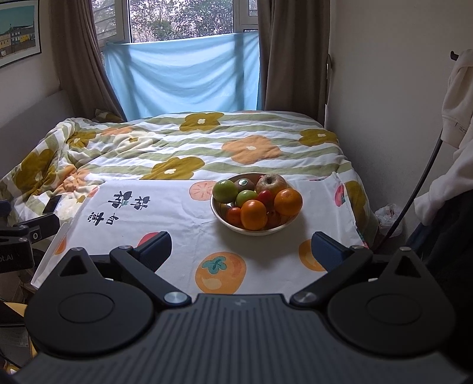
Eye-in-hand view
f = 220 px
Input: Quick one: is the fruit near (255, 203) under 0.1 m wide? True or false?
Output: True
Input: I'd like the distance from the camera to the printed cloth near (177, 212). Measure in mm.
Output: I'd estimate 500 mm.
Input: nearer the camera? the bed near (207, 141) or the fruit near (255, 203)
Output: The fruit is closer.
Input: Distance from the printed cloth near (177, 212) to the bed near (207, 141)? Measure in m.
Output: I'd say 0.721 m.
